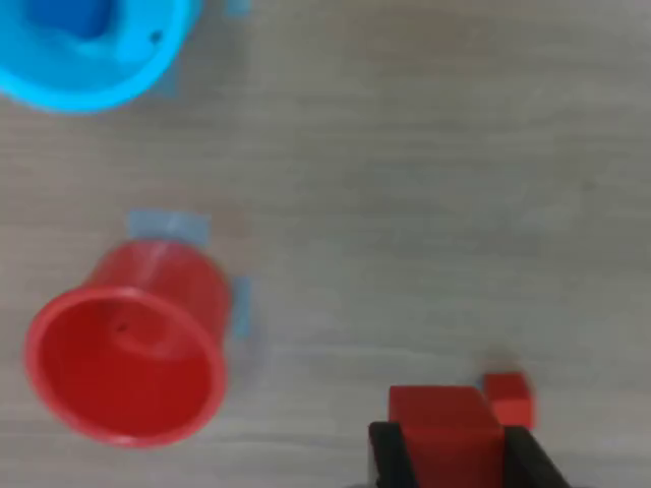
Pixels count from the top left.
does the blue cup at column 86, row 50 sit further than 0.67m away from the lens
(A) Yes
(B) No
B

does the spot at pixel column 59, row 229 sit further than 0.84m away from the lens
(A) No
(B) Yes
A

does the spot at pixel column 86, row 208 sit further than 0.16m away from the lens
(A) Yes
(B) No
A

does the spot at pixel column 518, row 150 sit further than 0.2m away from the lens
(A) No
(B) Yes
B

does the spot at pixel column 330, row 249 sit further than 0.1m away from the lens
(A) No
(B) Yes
B

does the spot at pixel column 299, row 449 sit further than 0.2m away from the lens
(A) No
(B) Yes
B

